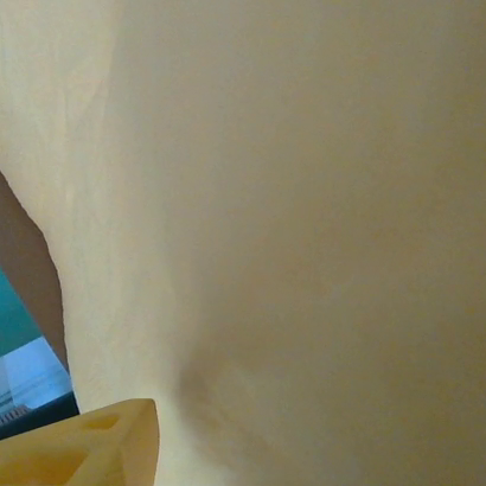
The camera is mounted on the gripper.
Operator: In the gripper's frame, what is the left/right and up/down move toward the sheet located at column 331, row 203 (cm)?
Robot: right: 1.1 cm / up: 4.6 cm
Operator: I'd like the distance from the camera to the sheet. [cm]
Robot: 7.5 cm
